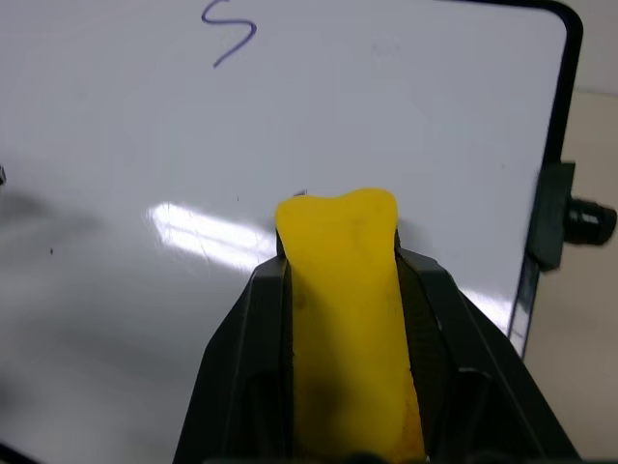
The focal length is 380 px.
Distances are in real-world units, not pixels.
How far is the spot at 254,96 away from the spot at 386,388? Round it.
11 cm
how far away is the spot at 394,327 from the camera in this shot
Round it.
9 cm
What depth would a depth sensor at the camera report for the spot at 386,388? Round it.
8 cm
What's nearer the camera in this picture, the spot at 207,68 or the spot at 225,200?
The spot at 225,200
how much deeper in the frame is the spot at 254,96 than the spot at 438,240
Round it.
3 cm
